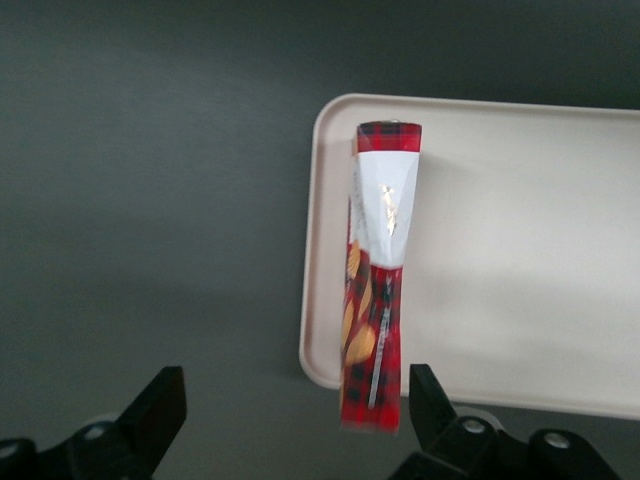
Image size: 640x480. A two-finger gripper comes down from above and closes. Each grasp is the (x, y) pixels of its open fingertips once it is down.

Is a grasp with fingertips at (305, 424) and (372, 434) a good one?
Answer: No

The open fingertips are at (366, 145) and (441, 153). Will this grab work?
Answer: No

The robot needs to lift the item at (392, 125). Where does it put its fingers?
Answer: [[336, 272], [414, 277]]

